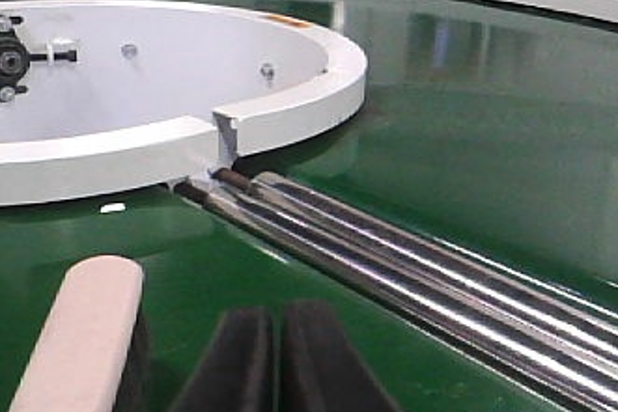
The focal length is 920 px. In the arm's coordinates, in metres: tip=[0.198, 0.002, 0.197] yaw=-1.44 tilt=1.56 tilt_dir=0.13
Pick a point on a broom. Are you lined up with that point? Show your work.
Broom: pixel (62, 386)
Where the gripper would land if lowered straight down: below the image
Error right in the image ≈ -0.071 m
Error up in the image ≈ 0.184 m
Image right, in the arm's axes = (cos(yaw), sin(yaw)) = (cos(-1.44), sin(-1.44)) = (0.130, -0.991)
Image up, in the arm's axes = (-sin(yaw), cos(yaw)) = (0.991, 0.130)
Move = error right × image right + error up × image up = -0.071 × (0.130, -0.991) + 0.184 × (0.991, 0.130) = (0.173, 0.094) m
New position = tip + move = (0.198, 0.002) + (0.173, 0.094) = (0.371, 0.096) m
Length of the move = √(0.173² + 0.094²) = 0.197 m
Lined up (within 0.02 m)? 0.197 ≥ 0.02, so no
